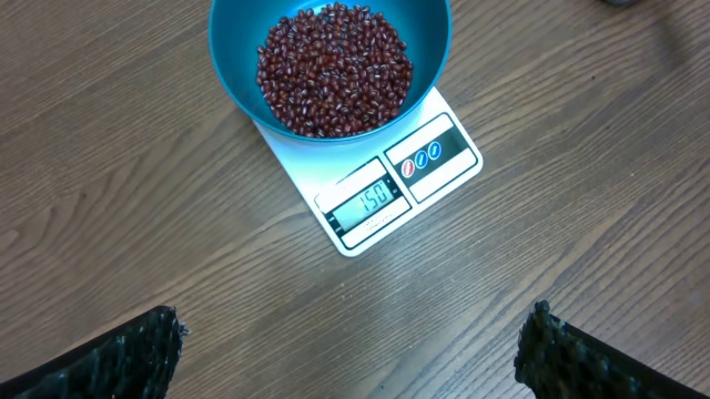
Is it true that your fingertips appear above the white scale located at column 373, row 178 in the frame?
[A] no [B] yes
[A] no
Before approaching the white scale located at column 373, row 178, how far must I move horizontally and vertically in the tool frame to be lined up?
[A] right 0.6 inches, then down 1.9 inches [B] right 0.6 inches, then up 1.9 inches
[A] right 0.6 inches, then down 1.9 inches
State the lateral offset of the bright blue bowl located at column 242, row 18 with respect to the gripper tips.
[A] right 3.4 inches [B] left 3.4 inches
[B] left 3.4 inches
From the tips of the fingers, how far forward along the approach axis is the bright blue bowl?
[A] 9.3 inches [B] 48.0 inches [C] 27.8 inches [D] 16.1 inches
[A] 9.3 inches
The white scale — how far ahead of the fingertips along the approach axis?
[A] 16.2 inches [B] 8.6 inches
[B] 8.6 inches
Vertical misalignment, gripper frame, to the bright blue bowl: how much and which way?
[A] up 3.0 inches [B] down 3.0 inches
[A] up 3.0 inches
